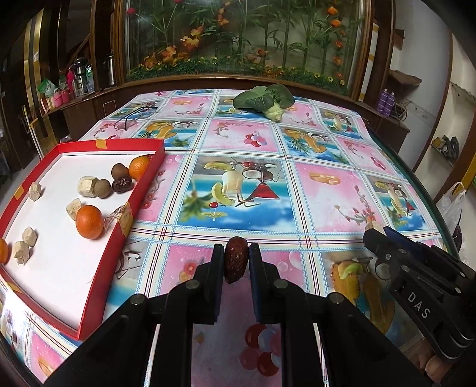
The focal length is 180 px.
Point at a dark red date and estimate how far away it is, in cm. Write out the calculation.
Position in the image: (237, 257)
Edges: (235, 281), (237, 236)
Apparent span = √((237 - 235)² + (281 - 236)²) = 45 px
Physical span ≈ 3.1 cm
Distance from the camera = focal length · physical span / apparent span = 180 · 3.1 / 45 = 12.4 cm
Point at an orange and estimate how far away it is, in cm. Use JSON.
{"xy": [89, 223], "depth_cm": 13.0}
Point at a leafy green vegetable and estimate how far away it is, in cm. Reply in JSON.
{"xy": [270, 100], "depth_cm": 35.6}
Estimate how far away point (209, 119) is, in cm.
36.2
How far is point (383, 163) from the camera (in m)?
0.317
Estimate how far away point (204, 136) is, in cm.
30.6
